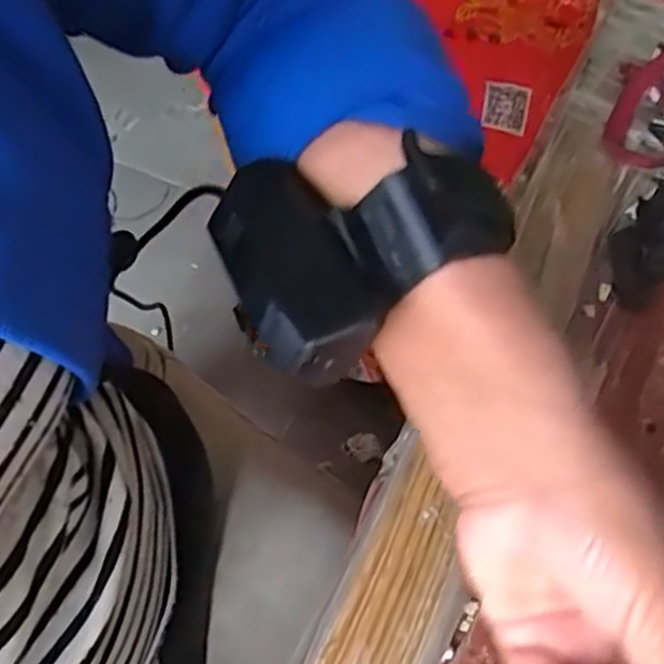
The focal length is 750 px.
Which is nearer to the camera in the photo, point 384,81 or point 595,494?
point 595,494

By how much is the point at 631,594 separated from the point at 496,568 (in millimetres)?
42

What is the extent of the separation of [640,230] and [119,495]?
0.263 m

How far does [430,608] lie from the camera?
0.277 metres

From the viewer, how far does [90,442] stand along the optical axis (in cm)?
29.7

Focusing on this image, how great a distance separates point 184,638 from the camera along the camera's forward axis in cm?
40.1

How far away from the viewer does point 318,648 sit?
0.272m

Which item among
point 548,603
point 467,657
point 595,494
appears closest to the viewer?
point 595,494

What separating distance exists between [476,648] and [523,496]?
0.108 meters

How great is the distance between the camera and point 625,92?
1.250 ft

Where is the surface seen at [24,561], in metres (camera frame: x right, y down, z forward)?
(-0.101, 0.077, 0.258)

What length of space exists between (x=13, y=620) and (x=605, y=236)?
290 millimetres

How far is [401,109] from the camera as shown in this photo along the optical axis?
9.36 inches

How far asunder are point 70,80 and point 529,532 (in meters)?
0.171

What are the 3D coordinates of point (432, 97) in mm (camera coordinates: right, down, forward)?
(32, -73, 238)

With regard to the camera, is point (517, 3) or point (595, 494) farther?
point (517, 3)

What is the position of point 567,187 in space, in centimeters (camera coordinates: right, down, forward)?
(11.2, -6.8, 35.2)

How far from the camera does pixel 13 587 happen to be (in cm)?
25.6

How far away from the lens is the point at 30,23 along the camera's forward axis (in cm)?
18.2

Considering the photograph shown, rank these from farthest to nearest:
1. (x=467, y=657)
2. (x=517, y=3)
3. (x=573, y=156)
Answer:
(x=517, y=3)
(x=573, y=156)
(x=467, y=657)

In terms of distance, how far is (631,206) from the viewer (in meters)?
0.363

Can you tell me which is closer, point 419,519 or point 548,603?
point 548,603

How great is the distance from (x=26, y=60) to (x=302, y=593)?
0.975 ft
